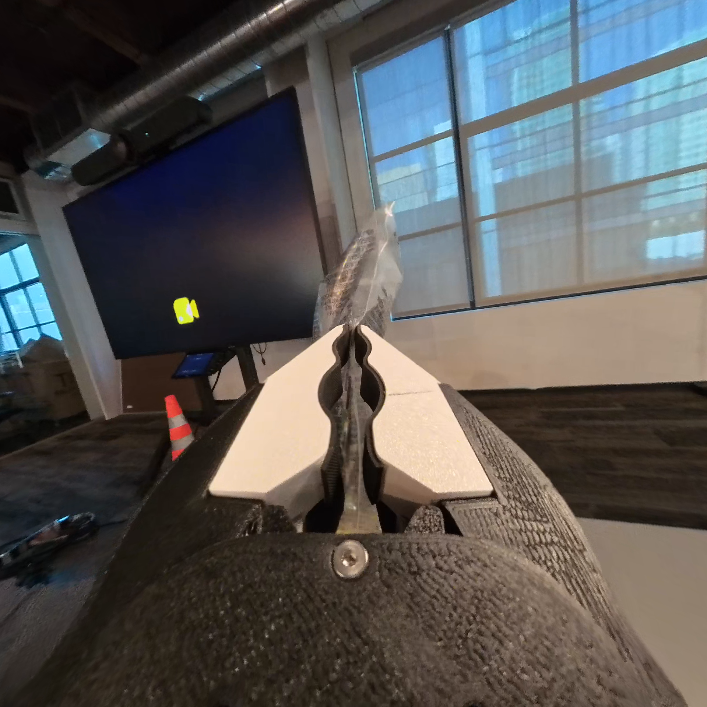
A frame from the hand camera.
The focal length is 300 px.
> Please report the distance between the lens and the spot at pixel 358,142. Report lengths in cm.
248.1 cm
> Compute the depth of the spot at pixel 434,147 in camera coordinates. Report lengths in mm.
2371 mm
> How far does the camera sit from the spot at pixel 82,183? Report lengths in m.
1.538 m
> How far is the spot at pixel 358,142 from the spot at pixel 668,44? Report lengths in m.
2.010 m
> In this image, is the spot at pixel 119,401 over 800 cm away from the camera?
no
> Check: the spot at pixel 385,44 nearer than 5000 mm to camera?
yes
